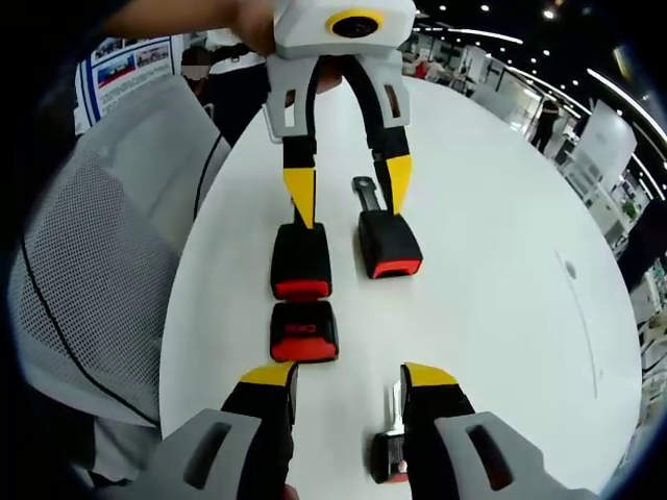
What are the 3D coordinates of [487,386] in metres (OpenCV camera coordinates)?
(0.142, 0.124, 0.153)

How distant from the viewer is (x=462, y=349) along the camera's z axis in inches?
6.90

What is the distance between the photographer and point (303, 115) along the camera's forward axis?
12.6 centimetres

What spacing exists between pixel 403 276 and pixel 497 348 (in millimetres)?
132

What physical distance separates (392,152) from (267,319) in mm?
170

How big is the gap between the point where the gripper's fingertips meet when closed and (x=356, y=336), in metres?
0.055

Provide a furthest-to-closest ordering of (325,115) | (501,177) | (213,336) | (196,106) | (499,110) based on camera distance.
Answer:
(499,110), (325,115), (501,177), (196,106), (213,336)

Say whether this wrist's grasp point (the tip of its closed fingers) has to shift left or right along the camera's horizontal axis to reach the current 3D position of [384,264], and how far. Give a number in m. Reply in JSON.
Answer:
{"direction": "right", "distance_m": 0.034}

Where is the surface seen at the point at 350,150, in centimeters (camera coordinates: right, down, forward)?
(1.7, -18.3, 34.2)

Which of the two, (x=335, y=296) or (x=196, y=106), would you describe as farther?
(x=196, y=106)

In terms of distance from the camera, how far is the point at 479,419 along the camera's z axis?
49 millimetres

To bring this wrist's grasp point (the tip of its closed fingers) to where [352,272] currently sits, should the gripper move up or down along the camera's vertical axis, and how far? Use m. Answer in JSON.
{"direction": "up", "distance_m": 0.049}

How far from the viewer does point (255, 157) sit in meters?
0.317

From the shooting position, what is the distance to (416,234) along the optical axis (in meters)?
0.247

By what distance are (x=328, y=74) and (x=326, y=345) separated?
21.4cm

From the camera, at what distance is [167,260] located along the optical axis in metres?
0.215

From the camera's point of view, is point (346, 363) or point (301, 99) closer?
point (301, 99)

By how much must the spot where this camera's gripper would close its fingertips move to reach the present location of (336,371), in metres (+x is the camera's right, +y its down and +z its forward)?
(-0.007, 0.029, 0.036)

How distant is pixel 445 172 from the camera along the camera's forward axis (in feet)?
1.101

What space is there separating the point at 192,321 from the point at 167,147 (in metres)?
0.251

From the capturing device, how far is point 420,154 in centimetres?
36.1

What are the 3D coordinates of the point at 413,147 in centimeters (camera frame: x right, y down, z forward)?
(14.1, -21.6, 37.4)

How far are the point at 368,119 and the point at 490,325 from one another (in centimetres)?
23.0

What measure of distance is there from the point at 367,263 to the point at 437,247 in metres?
0.093

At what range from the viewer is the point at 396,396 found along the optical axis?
152mm

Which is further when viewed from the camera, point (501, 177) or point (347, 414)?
point (501, 177)

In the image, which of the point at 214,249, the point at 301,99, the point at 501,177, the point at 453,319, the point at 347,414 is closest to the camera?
the point at 301,99
